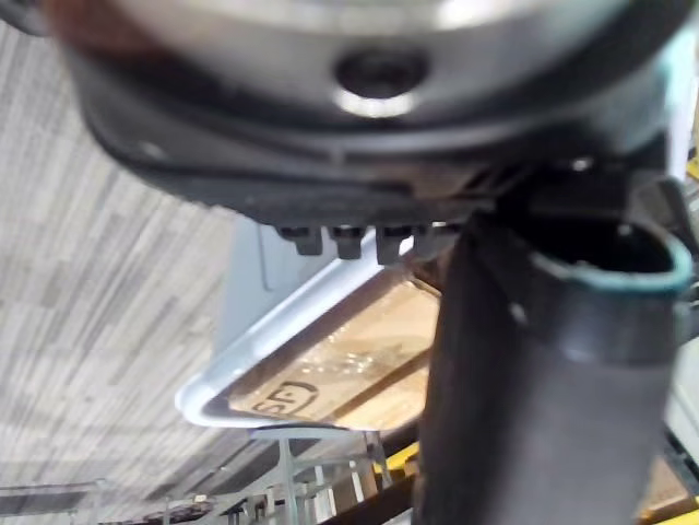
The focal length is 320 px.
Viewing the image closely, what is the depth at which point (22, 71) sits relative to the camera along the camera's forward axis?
1.761 feet

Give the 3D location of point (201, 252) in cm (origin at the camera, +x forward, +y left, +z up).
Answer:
(98.9, 49.2, 8.9)

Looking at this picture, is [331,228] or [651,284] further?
[331,228]

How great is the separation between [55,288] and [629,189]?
128.4 centimetres

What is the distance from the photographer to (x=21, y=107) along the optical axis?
0.58 metres

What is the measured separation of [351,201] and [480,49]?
0.101 ft

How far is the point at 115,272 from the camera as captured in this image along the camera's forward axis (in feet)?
3.14

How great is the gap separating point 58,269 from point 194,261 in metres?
0.34

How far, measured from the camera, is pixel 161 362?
145.6 centimetres

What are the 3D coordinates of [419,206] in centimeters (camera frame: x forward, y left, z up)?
(6.2, -1.1, 1.4)

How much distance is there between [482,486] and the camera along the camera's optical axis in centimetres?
4.9

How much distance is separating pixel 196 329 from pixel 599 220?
4.872ft

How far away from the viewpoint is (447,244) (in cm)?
9.5

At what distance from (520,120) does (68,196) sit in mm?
997

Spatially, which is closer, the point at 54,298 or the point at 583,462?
the point at 583,462

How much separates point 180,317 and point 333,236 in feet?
4.32

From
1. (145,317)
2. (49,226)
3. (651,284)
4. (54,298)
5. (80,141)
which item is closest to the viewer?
(651,284)

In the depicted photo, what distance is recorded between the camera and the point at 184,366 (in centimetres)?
155.0

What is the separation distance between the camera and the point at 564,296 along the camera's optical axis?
0.04 meters

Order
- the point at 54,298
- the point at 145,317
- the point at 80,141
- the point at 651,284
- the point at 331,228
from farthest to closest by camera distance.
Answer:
the point at 145,317
the point at 54,298
the point at 80,141
the point at 331,228
the point at 651,284

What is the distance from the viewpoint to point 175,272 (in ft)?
3.38

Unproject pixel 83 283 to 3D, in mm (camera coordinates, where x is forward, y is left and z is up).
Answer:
(955, 822, -6)

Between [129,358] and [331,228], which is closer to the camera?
[331,228]
